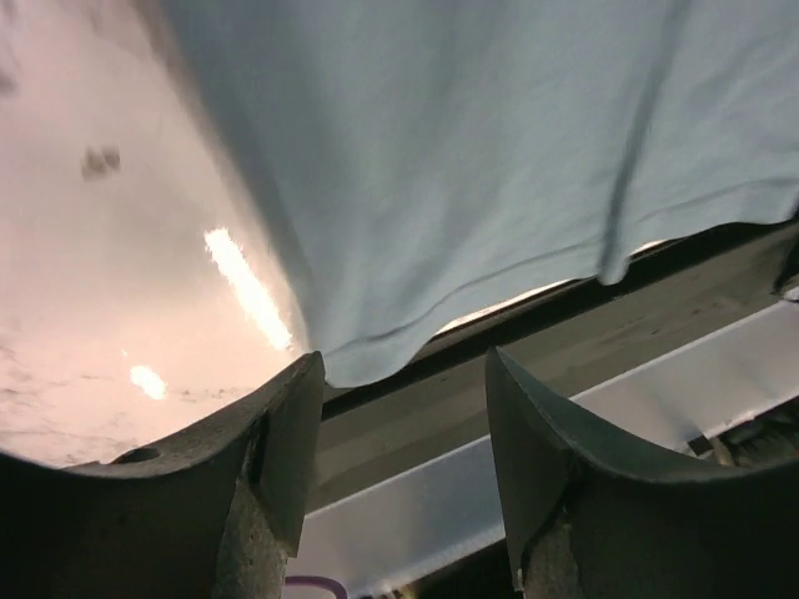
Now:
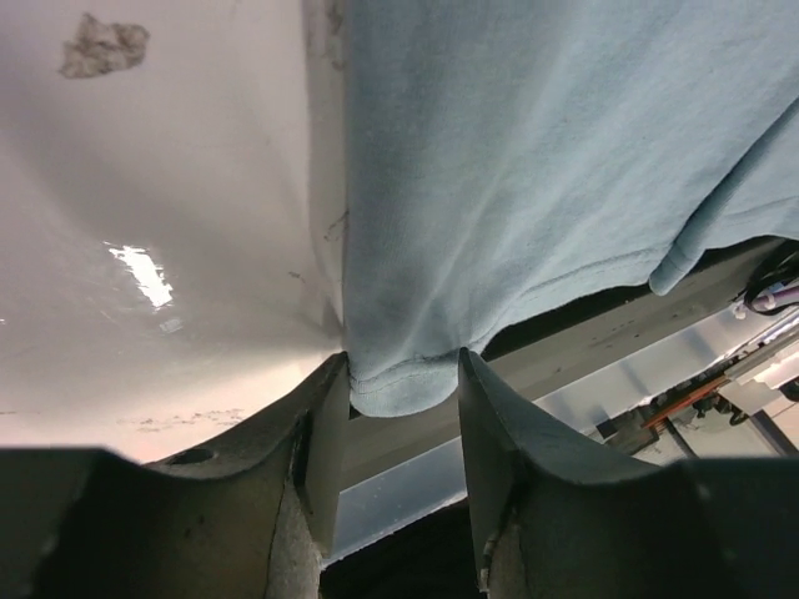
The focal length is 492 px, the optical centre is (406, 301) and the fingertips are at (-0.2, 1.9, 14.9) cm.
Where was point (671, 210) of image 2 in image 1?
[585, 208]
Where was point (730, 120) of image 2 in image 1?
[595, 122]
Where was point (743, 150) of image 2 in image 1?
[619, 151]
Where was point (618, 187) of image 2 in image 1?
[507, 196]
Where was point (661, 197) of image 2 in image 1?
[565, 199]
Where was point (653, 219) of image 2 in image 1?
[569, 217]
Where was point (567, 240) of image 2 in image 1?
[475, 243]
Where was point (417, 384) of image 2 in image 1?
[368, 360]
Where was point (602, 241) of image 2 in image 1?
[525, 239]
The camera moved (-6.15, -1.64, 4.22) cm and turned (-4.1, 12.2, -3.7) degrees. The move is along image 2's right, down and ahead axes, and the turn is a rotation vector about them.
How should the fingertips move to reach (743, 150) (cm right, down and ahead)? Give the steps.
In image 1: (619, 151)
Lens distortion: small
Corrected for the turn = (619, 151) rotated by (4.1, -12.2, 3.7) degrees = (517, 133)
Parallax in x = 517 − 743 = -226 px
Pixels from centre = 517 − 406 = 111 px
Depth = (focal length × move right − pixels from centre × move ahead) ÷ parallax = (492 × (-6.15) − 111 × 4.22) ÷ (-226) = (-3025.8 − 468.42) ÷ (-226) = -3494.22 ÷ (-226) = 15.5 cm
Right of the camera ≈ 10.8 cm
Down from the camera ≈ -4.8 cm
Offset = (right, down, depth) − fingertips = (10.8, -4.8, 15.5) − (-0.2, 1.9, 14.9) = (11.0, -6.7, 0.6) cm
Is that point where the fingertips would close? no
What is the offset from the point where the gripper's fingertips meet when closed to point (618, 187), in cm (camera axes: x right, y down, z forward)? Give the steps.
In image 1: (507, 196)
Lens distortion: small
Corrected for the turn = (507, 196) rotated by (4.1, -12.2, 3.7) degrees = (409, 165)
Parallax in x = 409 − 618 = -209 px
Pixels from centre = 409 − 406 = 3 px
Depth = (focal length × move right − pixels from centre × move ahead) ÷ parallax = (492 × (-6.15) − 3 × 4.22) ÷ (-209) = (-3025.8 − 12.66) ÷ (-209) = -3038.46 ÷ (-209) = 14.5 cm
Right of the camera = (x − centre x) × depth ÷ focal length = (618 − 406) × 14.5 ÷ 492 = 6.2 cm
Down from the camera = (y − centre y) × depth ÷ focal length = (187 − 301) × 14.5 ÷ 492 = -3.4 cm
Offset = (right, down, depth) − fingertips = (6.2, -3.4, 14.5) − (-0.2, 1.9, 14.9) = (6.4, -5.3, -0.4) cm
Is that point where the fingertips would close? no
